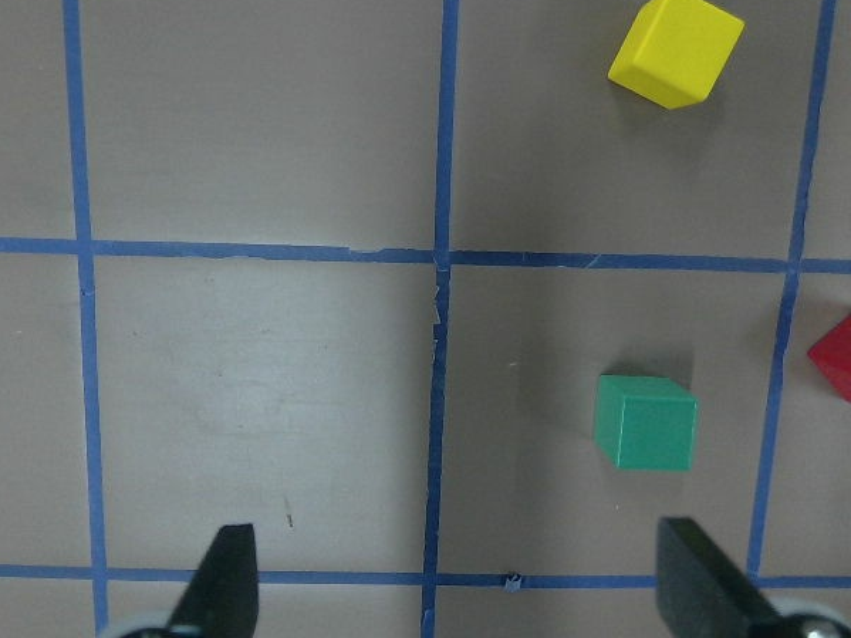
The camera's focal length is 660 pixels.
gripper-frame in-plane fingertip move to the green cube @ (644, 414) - 13.9 cm right / 4.3 cm down
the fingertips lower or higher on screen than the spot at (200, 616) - higher
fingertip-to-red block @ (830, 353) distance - 40.4 cm
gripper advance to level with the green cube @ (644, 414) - 25.2 cm
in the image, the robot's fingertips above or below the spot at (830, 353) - below
